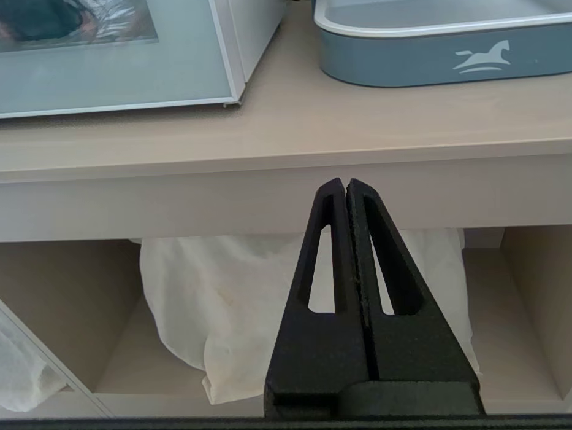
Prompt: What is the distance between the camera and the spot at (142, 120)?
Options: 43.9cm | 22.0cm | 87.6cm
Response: 43.9cm

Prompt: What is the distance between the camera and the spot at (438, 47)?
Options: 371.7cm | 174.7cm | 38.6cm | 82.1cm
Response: 38.6cm

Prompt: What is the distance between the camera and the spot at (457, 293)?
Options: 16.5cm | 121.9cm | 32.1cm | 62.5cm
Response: 62.5cm

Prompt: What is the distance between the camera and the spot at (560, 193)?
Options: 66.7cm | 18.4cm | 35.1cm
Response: 35.1cm

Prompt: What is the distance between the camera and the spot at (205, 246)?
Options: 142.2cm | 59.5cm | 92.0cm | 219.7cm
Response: 59.5cm

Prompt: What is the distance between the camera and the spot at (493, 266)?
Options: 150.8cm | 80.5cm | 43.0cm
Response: 80.5cm

